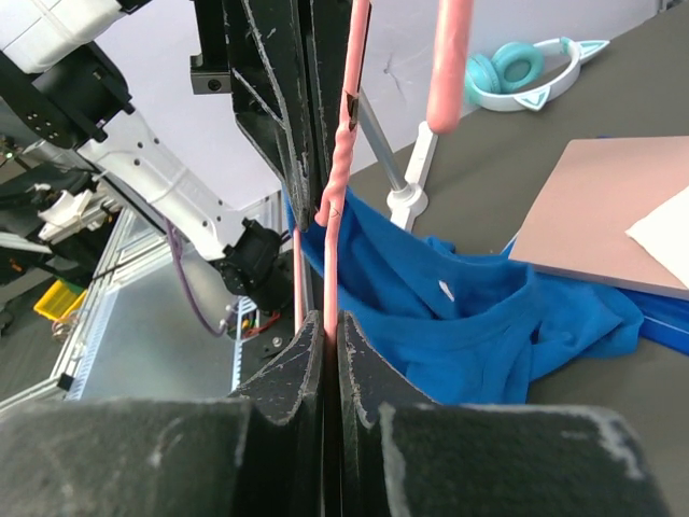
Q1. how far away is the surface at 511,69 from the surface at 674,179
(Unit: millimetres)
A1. 365 mm.

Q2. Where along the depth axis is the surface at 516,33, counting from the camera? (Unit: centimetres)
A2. 72.9 cm.

